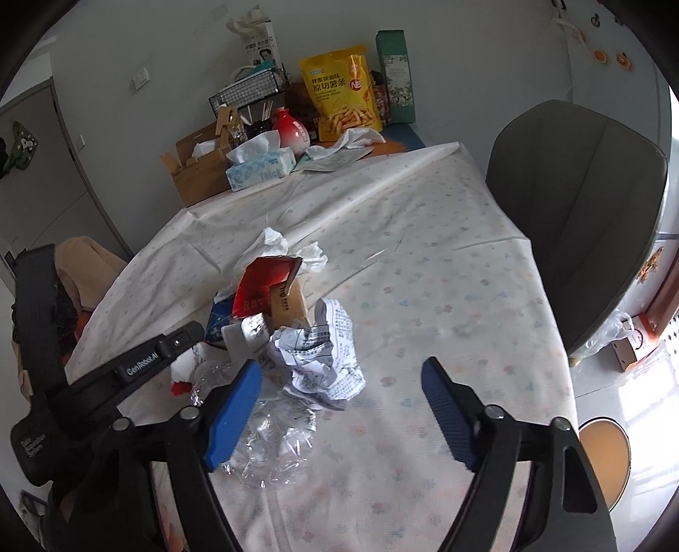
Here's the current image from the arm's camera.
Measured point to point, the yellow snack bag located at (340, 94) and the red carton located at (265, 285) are 0.66 m apart.
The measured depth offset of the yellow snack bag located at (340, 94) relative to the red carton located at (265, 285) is 0.36 m.
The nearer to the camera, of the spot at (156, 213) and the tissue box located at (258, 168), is the tissue box located at (258, 168).
